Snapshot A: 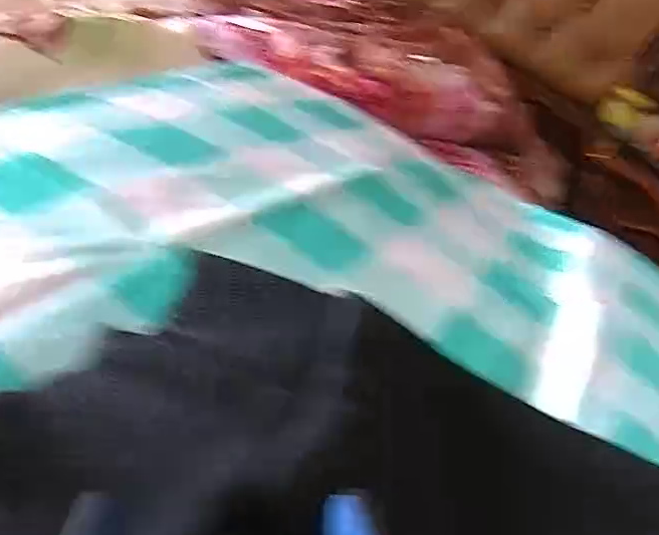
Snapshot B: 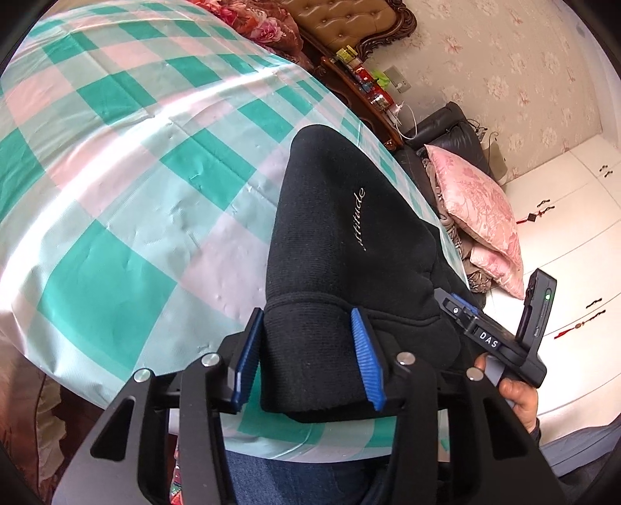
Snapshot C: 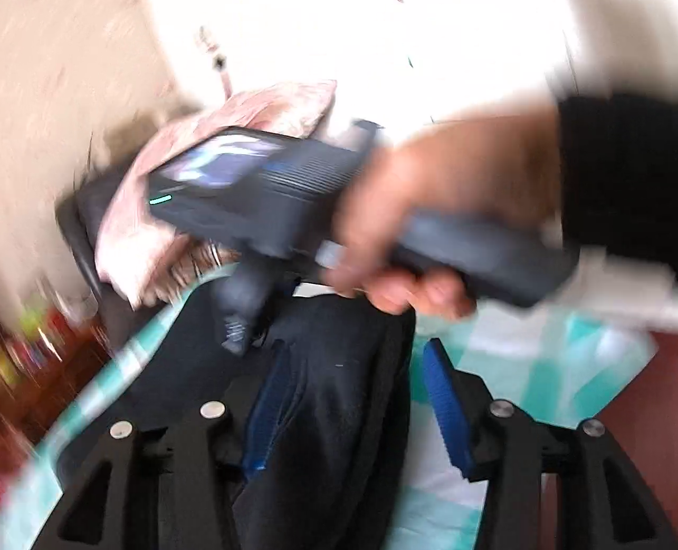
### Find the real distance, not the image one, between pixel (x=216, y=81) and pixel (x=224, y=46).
Roughly 184 millimetres.

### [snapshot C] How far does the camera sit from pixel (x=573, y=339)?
Roughly 222 millimetres.

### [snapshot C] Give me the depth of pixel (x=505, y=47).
Roughly 551 millimetres.

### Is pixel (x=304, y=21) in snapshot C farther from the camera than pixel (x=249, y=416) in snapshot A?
Yes.

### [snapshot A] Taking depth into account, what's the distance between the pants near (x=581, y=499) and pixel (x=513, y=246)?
Roughly 305 millimetres.

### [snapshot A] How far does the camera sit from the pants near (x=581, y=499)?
Roughly 235 millimetres.

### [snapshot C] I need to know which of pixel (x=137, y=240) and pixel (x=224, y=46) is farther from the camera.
Pixel (x=224, y=46).

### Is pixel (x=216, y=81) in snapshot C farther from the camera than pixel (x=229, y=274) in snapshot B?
Yes.

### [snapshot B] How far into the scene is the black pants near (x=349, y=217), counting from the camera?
Roughly 179 millimetres.

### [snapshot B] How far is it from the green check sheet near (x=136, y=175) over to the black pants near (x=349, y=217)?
Roughly 152 millimetres.

